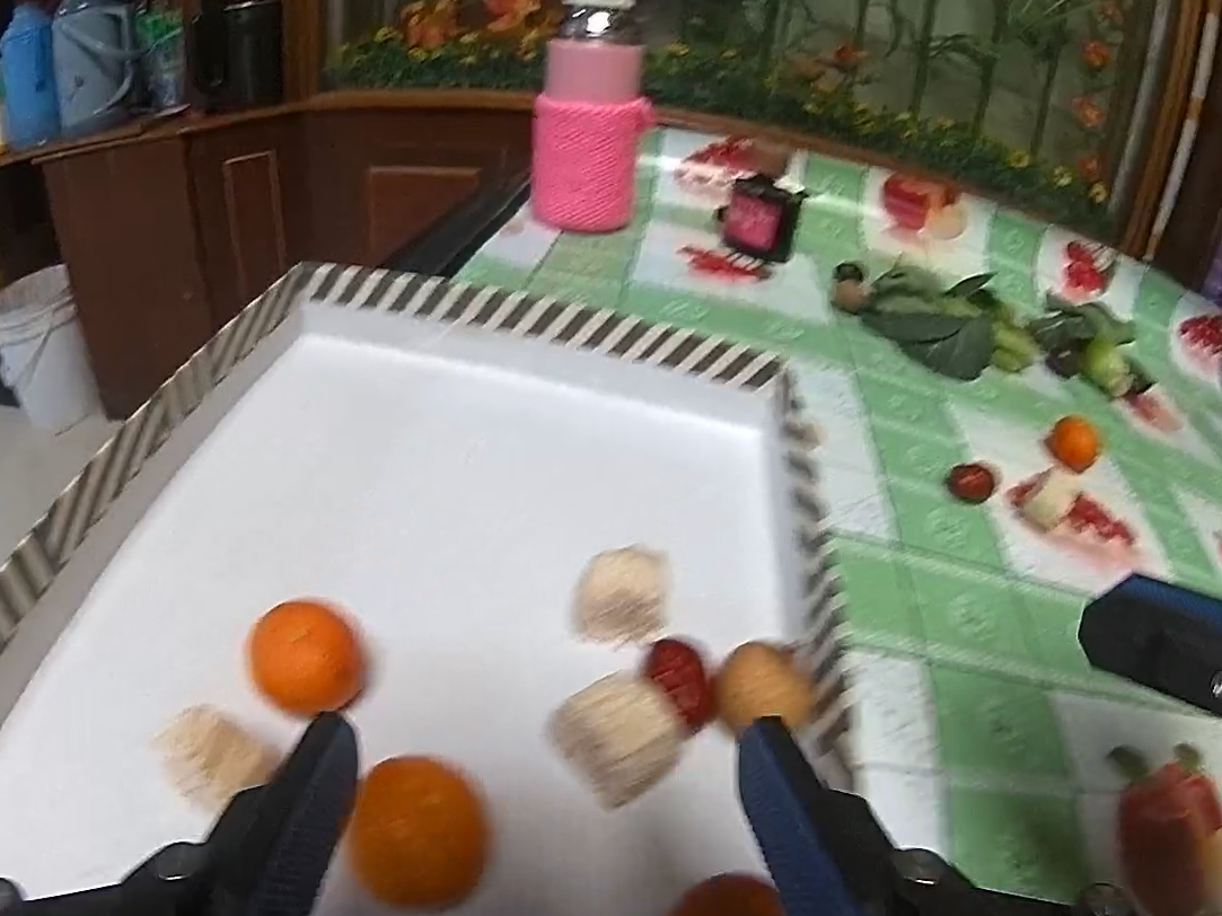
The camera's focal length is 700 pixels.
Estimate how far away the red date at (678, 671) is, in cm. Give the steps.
Physical size: about 2.6 cm
Edge pixels: (654, 642), (714, 714)
Size in pixels = sqrt((714 - 654)^2 + (714 - 642)^2) = 94 px
Distance from the camera = focal length * physical size / size in pixels = 700 * 2.6 / 94 = 19.4 cm
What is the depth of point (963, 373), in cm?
37.1
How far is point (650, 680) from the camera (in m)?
0.182
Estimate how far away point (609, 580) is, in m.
0.194
